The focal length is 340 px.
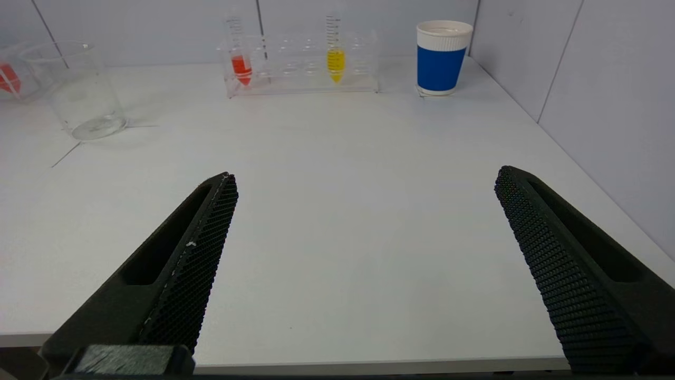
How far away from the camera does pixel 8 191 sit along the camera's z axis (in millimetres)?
355

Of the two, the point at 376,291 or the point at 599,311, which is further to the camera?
the point at 376,291

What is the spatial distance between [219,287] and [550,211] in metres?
0.23

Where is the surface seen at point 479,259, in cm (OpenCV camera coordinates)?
(10.8, 5.0, 26.5)

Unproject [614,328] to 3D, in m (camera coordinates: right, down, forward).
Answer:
(0.054, 0.026, 0.067)

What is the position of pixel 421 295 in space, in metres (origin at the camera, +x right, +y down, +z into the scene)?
(0.057, 0.071, 0.241)

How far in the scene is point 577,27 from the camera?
360mm

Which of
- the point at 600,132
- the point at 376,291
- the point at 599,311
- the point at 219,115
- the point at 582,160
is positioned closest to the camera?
the point at 599,311

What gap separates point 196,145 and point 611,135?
442 millimetres

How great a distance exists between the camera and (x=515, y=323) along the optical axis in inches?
8.75

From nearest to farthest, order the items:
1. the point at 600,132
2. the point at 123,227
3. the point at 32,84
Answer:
the point at 123,227 → the point at 600,132 → the point at 32,84

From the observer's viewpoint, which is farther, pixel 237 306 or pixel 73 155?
pixel 73 155

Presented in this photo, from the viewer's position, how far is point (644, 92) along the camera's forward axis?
0.28 metres

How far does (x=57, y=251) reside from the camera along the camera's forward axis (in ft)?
0.94

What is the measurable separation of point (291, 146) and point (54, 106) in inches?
11.54

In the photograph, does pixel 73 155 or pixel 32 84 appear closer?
pixel 73 155

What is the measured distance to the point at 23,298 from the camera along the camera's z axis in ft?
0.82

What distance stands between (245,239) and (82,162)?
0.26 metres

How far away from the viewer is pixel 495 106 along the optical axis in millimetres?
478

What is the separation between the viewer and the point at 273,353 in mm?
211

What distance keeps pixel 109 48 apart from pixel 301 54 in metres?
0.37

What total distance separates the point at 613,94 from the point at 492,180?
0.13 metres

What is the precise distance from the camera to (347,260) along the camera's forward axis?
0.879ft
